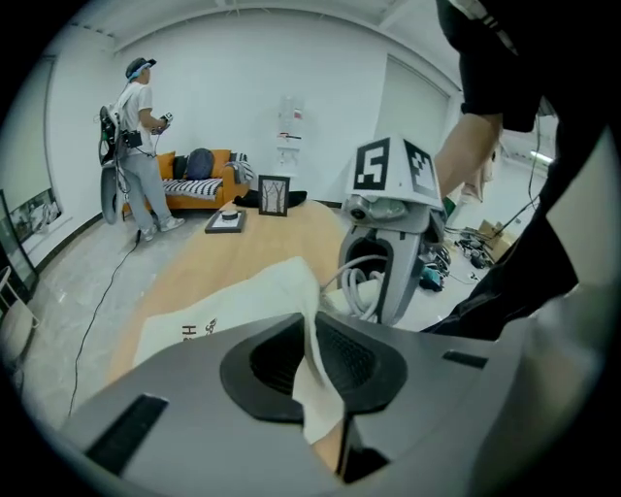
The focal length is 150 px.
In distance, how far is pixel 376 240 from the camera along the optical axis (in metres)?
0.150

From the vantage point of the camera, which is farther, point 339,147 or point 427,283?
point 339,147

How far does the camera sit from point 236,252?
0.327m

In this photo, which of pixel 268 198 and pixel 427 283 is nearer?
pixel 268 198

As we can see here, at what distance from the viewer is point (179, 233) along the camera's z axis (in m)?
1.025

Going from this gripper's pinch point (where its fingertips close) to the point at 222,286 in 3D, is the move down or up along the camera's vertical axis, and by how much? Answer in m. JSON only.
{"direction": "down", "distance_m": 0.028}

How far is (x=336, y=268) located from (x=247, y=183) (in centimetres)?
139.8

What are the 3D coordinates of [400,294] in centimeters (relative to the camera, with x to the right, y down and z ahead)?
(8.3, 4.6, 11.4)

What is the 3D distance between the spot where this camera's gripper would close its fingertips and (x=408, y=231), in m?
0.105

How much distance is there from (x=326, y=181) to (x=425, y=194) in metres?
1.892

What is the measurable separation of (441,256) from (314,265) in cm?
119.4

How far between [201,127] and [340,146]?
65.87 inches

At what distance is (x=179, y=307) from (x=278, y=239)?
0.926ft

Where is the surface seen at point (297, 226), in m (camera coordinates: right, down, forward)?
(-0.034, -0.054, 0.480)

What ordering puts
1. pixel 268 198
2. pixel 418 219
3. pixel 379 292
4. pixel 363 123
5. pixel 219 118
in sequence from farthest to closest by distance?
1. pixel 363 123
2. pixel 219 118
3. pixel 268 198
4. pixel 379 292
5. pixel 418 219

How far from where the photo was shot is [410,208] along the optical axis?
11.7 cm

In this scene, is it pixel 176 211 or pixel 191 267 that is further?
pixel 176 211

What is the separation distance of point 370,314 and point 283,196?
0.455 metres

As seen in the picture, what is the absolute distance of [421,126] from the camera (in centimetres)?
144.1

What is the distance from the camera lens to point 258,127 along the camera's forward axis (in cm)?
133.7

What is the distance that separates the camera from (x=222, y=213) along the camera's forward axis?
437 mm

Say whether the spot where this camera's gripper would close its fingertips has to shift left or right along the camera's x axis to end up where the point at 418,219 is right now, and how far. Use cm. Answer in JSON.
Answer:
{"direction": "right", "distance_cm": 8.9}

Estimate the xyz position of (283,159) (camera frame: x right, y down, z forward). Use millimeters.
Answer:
(-239, -842, 1349)

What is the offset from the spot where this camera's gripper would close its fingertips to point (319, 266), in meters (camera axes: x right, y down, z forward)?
(0.020, 0.000, 0.220)

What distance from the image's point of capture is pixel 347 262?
0.595 feet

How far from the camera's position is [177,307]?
0.188m

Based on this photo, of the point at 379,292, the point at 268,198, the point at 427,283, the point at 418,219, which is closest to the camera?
the point at 418,219
